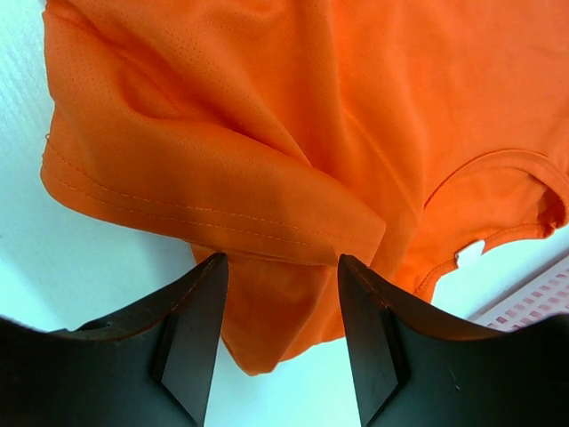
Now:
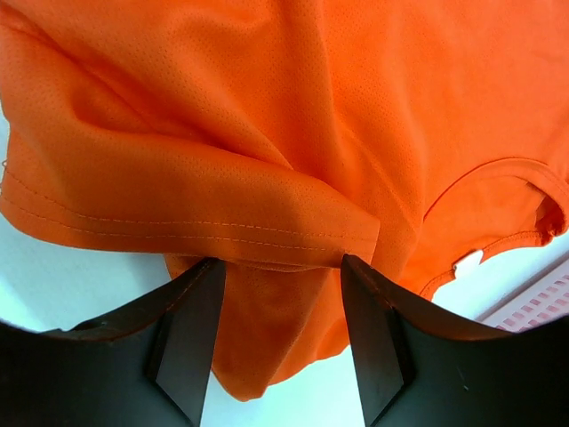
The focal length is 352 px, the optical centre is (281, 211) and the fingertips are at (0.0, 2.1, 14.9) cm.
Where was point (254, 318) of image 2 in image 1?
[266, 300]
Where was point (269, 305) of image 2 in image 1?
[280, 289]
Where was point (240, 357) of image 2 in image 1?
[253, 334]
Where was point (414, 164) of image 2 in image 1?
[416, 151]
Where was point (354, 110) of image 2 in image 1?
[358, 98]
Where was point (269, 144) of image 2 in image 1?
[281, 127]
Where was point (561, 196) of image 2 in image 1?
[562, 188]
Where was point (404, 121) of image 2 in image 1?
[405, 109]
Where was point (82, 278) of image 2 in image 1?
[99, 248]
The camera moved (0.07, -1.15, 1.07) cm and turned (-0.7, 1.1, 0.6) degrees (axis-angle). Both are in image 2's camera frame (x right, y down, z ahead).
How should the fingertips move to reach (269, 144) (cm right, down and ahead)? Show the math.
Match in image 1: (281, 127)
Lens distortion: small
With the camera's turn undone = (281, 127) rotated by (0.7, -1.1, -0.6) degrees = (273, 122)
Shift in y = 122 - 144 = -22 px
Pixels from centre = 122 - 211 = -89 px
Depth = (focal length * move down - pixels from centre * move ahead) / shift = (352 * (-1.15) - (-89) * 1.07) / (-22) = (-404.8 - (-95.23)) / (-22) = -309.57 / (-22) = 14.1 cm
Right of the camera = (x - centre x) * depth / focal length = (269 - 281) * 14.1 / 352 = -0.5 cm
Down from the camera = (y - centre y) * depth / focal length = (144 - 211) * 14.1 / 352 = -2.7 cm
From the fingertips = (right, down, depth) - fingertips = (-0.5, -2.7, 14.1) - (0.0, 2.1, 14.9) = (-0.5, -4.8, -0.8) cm
Between the fingers? no
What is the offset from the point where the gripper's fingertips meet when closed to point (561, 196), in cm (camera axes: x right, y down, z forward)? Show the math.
Match in image 1: (562, 188)
Lens distortion: small
With the camera's turn undone = (562, 188) rotated by (0.7, -1.1, -0.6) degrees = (551, 181)
Shift in y = 181 - 196 = -15 px
Pixels from centre = 181 - 211 = -30 px
Depth = (focal length * move down - pixels from centre * move ahead) / shift = (352 * (-1.15) - (-30) * 1.07) / (-15) = (-404.8 - (-32.1)) / (-15) = -372.7 / (-15) = 24.8 cm
Right of the camera ≈ 20.1 cm
Down from the camera ≈ -1.1 cm
From the fingertips = (right, down, depth) - fingertips = (20.1, -1.1, 24.8) - (0.0, 2.1, 14.9) = (20.1, -3.2, 9.9) cm
Between the fingers? no
